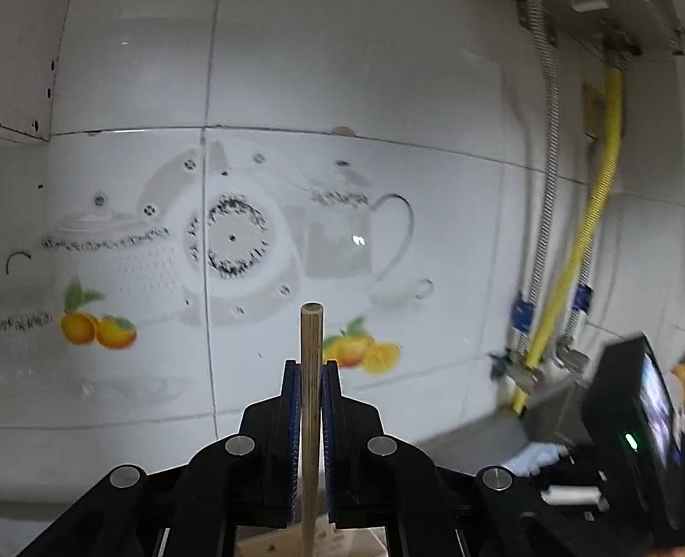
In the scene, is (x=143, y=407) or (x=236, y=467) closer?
(x=236, y=467)

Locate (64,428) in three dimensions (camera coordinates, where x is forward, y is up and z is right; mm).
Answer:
(250, -140, -251)

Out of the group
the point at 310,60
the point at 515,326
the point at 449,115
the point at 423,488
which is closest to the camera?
the point at 423,488

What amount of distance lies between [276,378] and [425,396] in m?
0.20

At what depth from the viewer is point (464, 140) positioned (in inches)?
14.43

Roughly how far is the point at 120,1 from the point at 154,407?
13.62 inches

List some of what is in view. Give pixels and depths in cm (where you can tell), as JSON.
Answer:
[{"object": "tiled wall", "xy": [339, 68], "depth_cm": 28.6}, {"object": "chopstick", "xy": [311, 431]}]

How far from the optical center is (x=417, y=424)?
0.45m

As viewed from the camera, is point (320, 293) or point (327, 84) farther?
point (320, 293)

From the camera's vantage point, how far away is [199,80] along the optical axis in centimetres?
23.9

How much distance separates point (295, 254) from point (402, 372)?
190mm

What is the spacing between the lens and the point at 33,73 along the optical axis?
14.6 centimetres

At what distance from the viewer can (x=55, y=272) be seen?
0.22 metres

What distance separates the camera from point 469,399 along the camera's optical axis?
1.598 feet

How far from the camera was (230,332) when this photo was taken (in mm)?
304

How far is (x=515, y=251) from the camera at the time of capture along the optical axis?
1.468 feet

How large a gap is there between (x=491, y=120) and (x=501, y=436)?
1.518 ft

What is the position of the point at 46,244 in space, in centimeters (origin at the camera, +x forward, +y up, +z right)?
(21.5, 2.6, -22.1)
